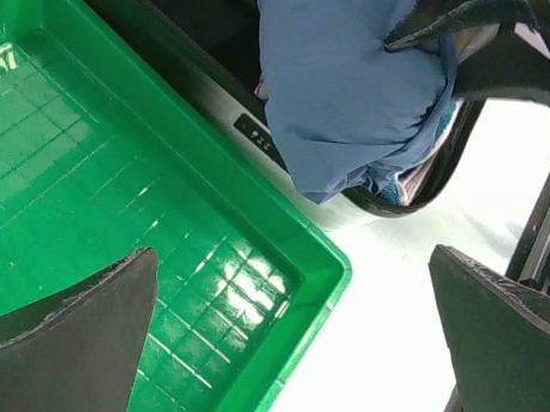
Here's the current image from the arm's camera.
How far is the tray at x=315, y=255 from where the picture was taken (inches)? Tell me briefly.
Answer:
The z-distance from the camera to the tray at x=315, y=255 is 17.0 in.
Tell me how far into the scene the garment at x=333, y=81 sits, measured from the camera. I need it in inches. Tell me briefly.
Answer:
Seen from the camera, the garment at x=333, y=81 lies at a depth of 12.1 in.
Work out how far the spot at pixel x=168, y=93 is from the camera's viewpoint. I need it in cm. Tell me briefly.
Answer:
The spot at pixel x=168, y=93 has a depth from the camera of 38.7 cm.
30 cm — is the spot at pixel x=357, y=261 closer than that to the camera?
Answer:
No.
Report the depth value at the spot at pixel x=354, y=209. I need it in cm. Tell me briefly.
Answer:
The spot at pixel x=354, y=209 sits 39.7 cm from the camera.
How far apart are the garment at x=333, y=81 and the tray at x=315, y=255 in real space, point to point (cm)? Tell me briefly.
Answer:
The Euclidean distance from the garment at x=333, y=81 to the tray at x=315, y=255 measures 17.7 cm.
